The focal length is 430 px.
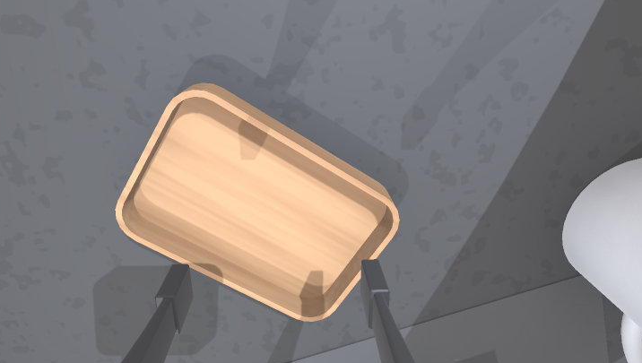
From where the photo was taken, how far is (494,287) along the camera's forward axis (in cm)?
23.6

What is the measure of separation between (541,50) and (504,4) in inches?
1.07

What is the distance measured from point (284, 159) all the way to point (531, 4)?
0.125 meters

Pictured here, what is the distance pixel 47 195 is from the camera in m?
0.200

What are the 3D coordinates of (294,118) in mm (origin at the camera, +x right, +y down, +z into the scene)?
(-12, -29, 195)

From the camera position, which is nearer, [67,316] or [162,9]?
[162,9]

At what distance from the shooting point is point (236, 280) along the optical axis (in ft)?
0.676

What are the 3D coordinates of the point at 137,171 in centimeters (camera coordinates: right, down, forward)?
(-7.8, -0.4, 18.0)

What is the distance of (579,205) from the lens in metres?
0.214

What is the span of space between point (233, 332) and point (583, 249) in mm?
185

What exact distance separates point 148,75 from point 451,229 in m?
0.163

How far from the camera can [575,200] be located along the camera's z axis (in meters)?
0.218

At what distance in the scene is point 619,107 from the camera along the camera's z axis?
20.3 centimetres

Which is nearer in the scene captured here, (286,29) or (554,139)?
(286,29)

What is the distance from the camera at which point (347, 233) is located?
0.705ft

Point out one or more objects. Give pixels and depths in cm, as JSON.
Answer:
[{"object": "tray", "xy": [255, 204], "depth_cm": 20.6}]

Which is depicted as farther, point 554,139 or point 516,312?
point 516,312

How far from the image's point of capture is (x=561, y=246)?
0.229 metres
